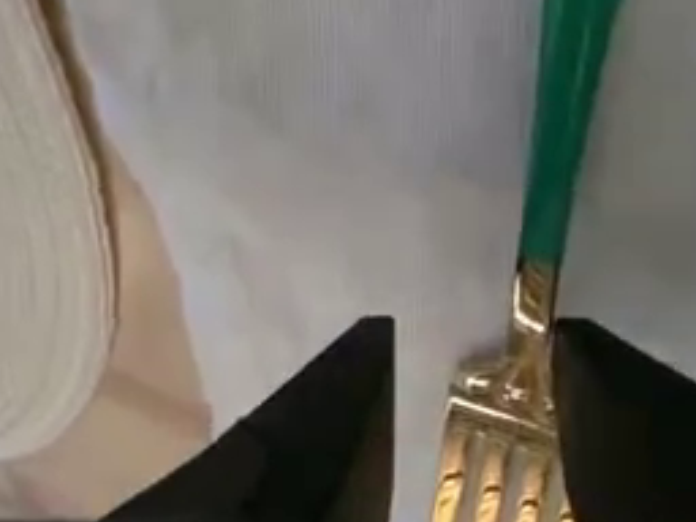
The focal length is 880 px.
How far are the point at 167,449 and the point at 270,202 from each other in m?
0.094

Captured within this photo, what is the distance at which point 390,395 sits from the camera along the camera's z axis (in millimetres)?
88

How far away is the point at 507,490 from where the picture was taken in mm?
146

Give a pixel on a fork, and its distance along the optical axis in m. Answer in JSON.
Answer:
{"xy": [569, 63], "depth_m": 0.088}

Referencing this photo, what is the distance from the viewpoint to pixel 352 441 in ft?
0.232

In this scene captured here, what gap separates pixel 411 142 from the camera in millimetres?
102

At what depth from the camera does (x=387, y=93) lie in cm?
9.9

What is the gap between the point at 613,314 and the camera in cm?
11.1

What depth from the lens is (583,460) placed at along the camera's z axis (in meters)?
0.092

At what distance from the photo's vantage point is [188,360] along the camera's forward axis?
163 millimetres

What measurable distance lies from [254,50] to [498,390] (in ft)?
0.200

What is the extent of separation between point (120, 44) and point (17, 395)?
4.79 inches

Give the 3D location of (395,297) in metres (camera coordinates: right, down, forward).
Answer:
(0.007, 0.005, 0.124)

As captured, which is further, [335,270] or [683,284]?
[335,270]

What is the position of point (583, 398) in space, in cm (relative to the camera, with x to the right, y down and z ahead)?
(2.5, 1.4, 9.2)

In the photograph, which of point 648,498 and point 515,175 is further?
point 515,175

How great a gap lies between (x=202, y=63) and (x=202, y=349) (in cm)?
6.2

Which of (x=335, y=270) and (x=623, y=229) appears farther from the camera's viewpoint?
(x=335, y=270)
